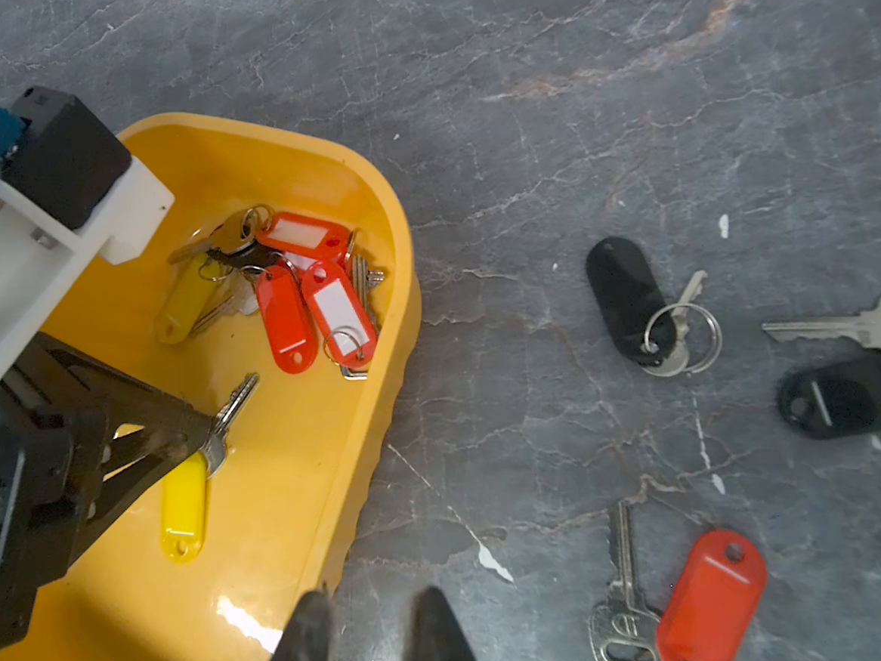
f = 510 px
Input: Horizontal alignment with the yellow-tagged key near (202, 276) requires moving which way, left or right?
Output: left
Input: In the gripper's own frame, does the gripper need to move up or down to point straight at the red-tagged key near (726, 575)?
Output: down
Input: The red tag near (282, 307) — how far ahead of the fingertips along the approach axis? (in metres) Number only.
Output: 0.150
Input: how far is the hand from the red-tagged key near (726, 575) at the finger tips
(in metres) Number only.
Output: 0.146
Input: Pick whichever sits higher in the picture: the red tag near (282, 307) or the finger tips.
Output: the red tag near (282, 307)
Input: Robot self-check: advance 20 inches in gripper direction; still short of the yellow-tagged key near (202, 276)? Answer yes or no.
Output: no
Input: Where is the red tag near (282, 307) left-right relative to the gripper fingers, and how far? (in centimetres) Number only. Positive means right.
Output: -4.3
